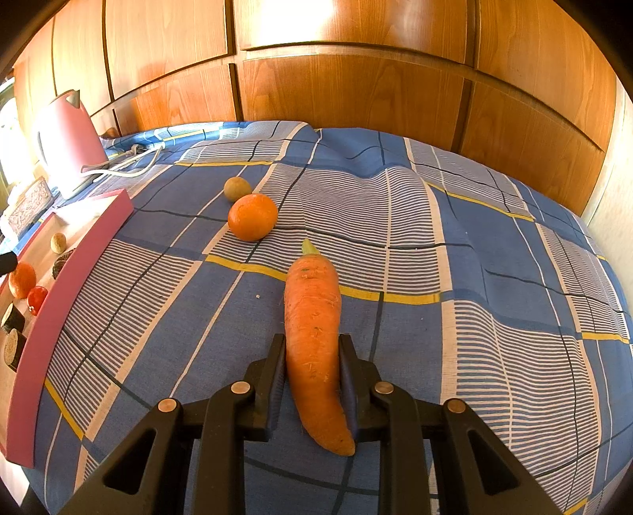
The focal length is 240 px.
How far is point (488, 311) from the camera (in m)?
0.126
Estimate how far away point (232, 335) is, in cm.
12.9
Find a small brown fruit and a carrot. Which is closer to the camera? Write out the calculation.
Small brown fruit: pixel (237, 188), depth ≈ 20.9 cm
Carrot: pixel (314, 337), depth ≈ 10.5 cm
Depths: 10.5 < 20.9
Closer: carrot
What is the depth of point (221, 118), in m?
0.376
